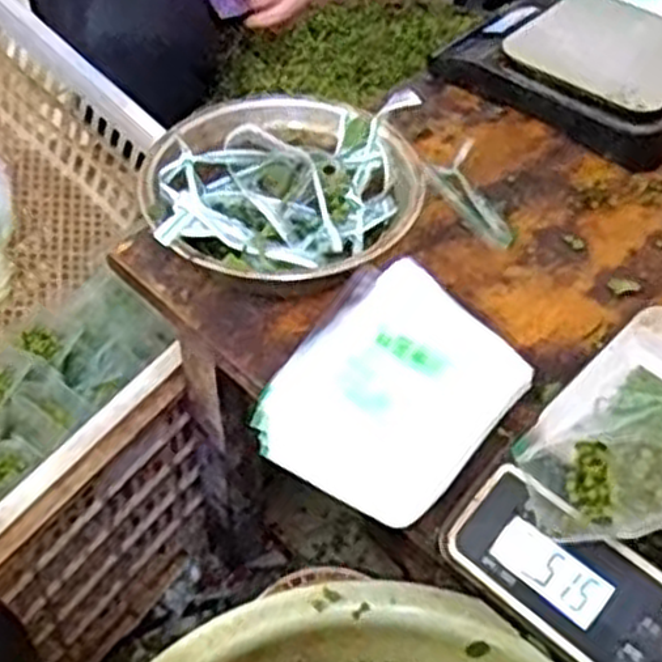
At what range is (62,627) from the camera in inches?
33.39

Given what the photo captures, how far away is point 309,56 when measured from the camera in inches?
39.85

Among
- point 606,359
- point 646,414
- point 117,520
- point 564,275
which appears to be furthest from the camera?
point 117,520

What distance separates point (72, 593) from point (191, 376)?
22.3cm

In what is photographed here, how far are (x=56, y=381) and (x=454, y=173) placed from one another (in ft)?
1.19

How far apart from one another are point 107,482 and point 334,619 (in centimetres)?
27.8

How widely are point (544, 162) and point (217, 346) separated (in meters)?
0.31

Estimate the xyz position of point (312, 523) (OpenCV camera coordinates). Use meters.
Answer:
(-0.020, 0.195, 0.997)

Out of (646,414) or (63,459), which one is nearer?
(646,414)

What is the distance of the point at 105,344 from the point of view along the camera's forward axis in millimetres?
830

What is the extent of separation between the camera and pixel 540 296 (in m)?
0.66

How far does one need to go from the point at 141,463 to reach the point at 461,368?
35.2 cm

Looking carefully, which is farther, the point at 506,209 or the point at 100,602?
the point at 100,602

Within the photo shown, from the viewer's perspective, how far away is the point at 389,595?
23.91 inches

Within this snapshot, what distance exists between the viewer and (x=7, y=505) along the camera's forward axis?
685 millimetres

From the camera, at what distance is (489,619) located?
1.963 feet

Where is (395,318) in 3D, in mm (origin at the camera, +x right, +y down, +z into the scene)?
(41, -8, 618)

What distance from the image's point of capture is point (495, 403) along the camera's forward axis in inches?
23.01

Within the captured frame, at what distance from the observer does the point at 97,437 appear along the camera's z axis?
73.6 centimetres

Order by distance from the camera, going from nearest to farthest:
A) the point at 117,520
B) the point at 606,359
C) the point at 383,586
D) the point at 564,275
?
1. the point at 606,359
2. the point at 383,586
3. the point at 564,275
4. the point at 117,520

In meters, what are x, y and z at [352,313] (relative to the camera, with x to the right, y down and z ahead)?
(0.014, -0.012, 0.623)

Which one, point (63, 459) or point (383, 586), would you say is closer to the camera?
point (383, 586)

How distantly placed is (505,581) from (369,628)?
0.429 ft
